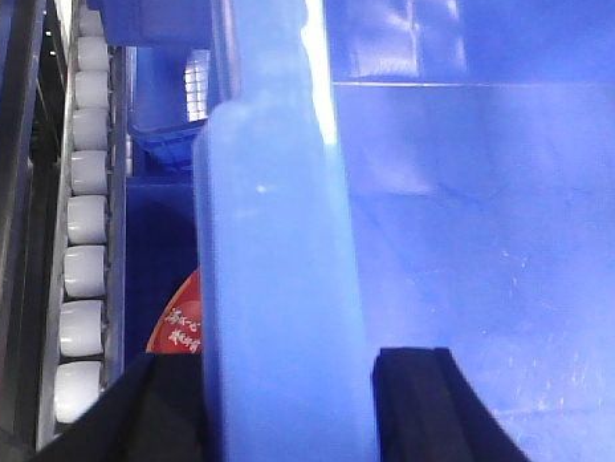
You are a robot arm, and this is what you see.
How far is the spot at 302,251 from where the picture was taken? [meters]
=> That's 0.088 meters.
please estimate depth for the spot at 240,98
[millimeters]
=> 91 millimeters.
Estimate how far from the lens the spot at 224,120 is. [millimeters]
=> 90 millimeters.
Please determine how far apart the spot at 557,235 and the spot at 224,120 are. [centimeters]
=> Roughly 25.2 centimeters in a straight line.
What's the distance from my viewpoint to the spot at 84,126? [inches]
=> I'd say 17.3 inches.
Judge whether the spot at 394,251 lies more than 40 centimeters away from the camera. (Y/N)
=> N
